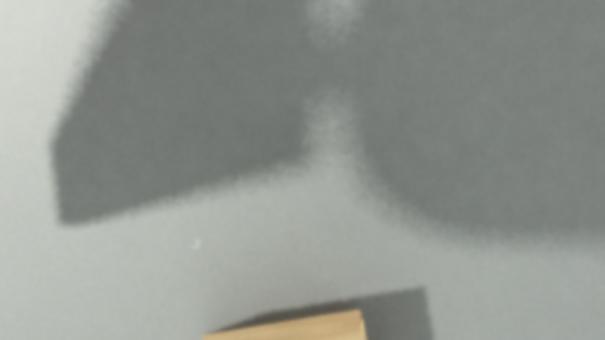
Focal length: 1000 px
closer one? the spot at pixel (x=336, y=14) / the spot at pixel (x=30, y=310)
the spot at pixel (x=336, y=14)

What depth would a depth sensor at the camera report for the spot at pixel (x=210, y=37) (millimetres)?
138mm

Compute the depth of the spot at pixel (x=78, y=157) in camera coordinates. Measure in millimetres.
147mm

